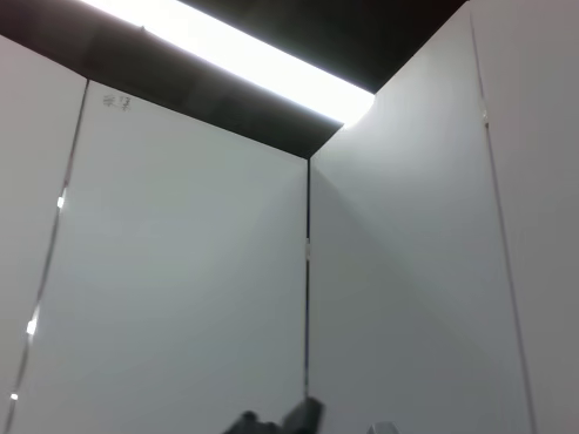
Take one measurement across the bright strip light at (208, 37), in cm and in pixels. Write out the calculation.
True size: about 16.7 cm
Edge pixels: (198, 58), (217, 20)
Apparent size = sqrt((217 - 198)^2 + (58 - 20)^2) = 42 px
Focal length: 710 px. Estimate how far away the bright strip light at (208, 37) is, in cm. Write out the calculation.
Depth = focal length * true size / apparent size = 710 * 16.7 / 42 = 282.3 cm
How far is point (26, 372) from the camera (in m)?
0.89
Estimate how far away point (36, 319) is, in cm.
93.9
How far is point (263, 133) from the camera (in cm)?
335.4
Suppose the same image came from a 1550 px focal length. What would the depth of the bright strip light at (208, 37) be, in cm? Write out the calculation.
Depth = focal length * true size / apparent size = 1550 * 16.7 / 42 = 616.3 cm
